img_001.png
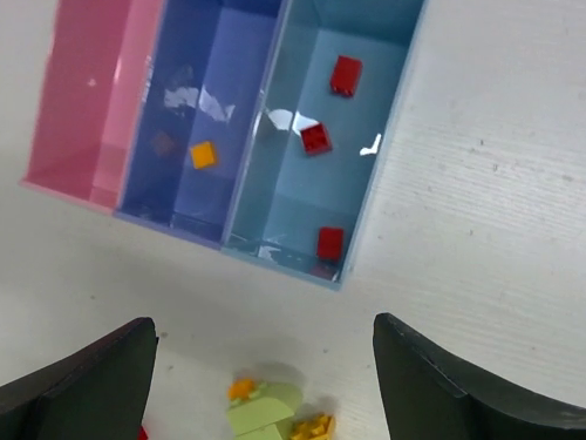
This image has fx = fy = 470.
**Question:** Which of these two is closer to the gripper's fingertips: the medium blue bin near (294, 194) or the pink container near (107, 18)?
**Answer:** the medium blue bin

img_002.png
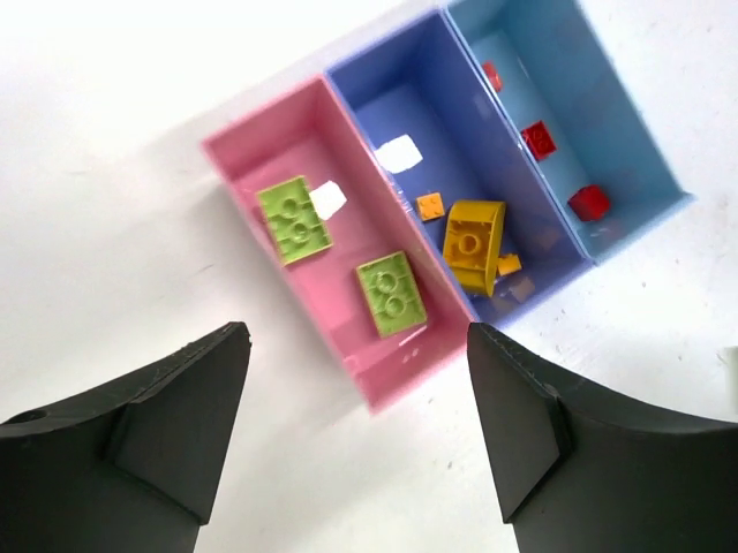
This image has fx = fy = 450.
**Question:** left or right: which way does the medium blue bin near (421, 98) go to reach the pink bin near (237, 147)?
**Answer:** left

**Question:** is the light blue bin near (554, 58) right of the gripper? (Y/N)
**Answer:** Y

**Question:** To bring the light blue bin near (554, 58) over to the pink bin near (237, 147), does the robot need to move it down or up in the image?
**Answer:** down

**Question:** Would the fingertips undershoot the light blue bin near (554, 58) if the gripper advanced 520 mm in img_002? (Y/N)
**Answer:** N

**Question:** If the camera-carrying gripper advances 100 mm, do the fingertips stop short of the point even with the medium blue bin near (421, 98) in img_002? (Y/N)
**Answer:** Y

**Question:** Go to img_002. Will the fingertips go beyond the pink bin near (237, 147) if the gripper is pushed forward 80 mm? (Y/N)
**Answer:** N

